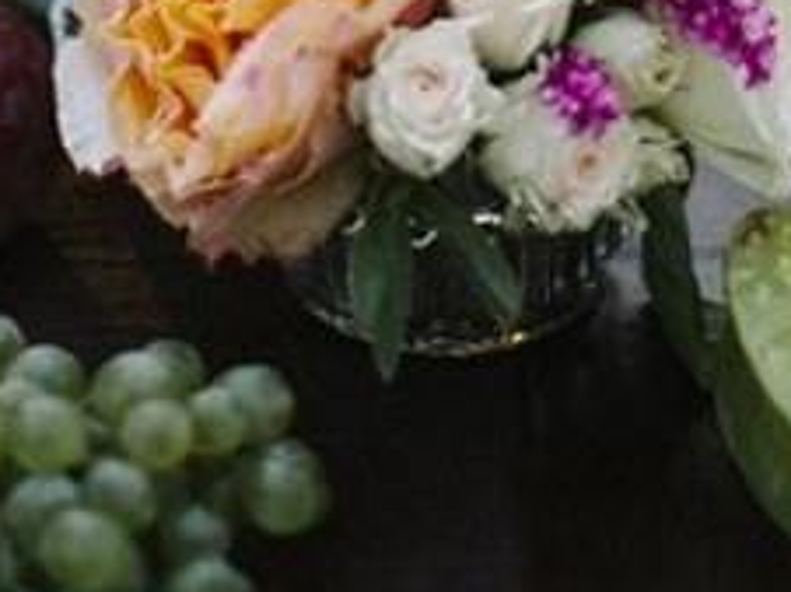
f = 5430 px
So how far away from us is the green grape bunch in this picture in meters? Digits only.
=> 1.052
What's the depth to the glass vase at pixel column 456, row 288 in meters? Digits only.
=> 1.125
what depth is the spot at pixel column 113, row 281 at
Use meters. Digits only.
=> 1.164
